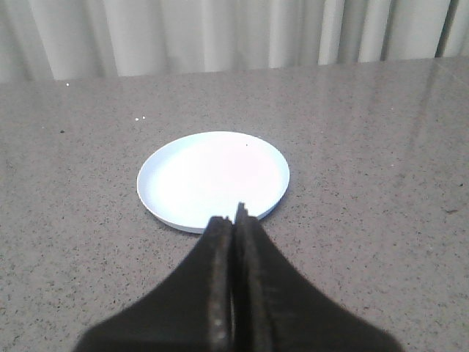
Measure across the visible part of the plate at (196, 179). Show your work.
Physical size ≈ 18.1 cm
Opposite edges: (140, 197), (286, 161)
Size in pixels = √((286 - 140)² + (197 - 161)²) = 150 px
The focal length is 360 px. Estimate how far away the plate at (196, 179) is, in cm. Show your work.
Distance = focal length · physical size / size in pixels = 360 · 18.1 / 150 = 43.4 cm
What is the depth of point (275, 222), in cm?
39.6
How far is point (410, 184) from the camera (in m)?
0.431
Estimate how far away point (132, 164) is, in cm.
49.4
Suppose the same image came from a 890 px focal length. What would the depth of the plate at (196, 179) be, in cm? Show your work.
Distance = focal length · physical size / size in pixels = 890 · 18.1 / 150 = 107.4 cm
